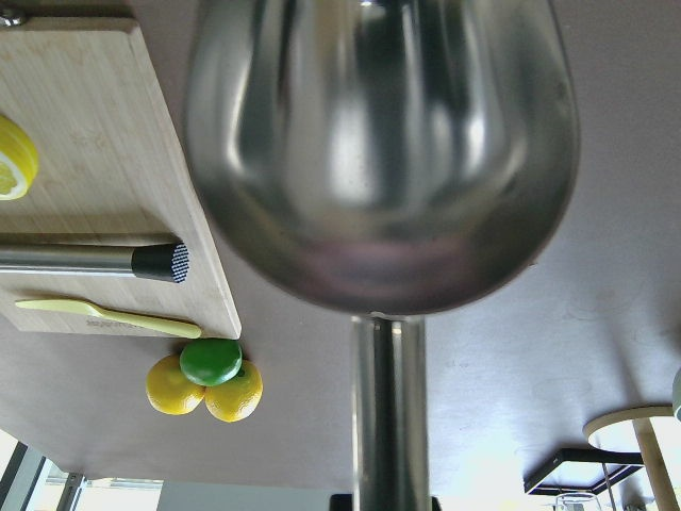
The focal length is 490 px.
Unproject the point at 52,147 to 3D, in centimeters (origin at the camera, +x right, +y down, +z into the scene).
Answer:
(-18.9, -7.0, 32.1)

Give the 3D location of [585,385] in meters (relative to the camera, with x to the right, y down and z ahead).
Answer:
(0.293, 0.159, 0.591)

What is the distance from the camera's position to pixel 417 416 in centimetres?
10.8

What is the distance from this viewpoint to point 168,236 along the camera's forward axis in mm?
388

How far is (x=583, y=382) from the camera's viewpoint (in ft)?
1.916

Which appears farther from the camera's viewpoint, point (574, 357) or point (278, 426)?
point (278, 426)

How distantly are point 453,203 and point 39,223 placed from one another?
356 mm

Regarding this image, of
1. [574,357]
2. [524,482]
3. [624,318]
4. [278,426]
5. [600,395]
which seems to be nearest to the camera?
[624,318]

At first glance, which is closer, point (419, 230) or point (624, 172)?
point (419, 230)

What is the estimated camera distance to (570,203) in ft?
1.183

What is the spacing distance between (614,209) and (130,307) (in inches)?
16.78

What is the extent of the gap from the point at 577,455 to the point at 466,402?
0.255 m

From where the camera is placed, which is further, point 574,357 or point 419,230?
point 574,357

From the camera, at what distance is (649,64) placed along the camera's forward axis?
274 mm

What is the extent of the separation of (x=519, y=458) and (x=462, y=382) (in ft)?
1.018

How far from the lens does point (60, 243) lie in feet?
1.312

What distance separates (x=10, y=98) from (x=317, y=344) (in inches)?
14.22

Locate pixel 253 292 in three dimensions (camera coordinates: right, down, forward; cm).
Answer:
(-8.4, 3.7, 47.1)

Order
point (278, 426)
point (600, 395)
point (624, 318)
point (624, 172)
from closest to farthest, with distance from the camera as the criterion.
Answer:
1. point (624, 172)
2. point (624, 318)
3. point (600, 395)
4. point (278, 426)

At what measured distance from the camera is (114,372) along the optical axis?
0.628 m

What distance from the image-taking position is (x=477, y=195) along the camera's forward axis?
0.152 metres

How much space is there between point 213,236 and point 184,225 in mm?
35

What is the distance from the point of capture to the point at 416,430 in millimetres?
108
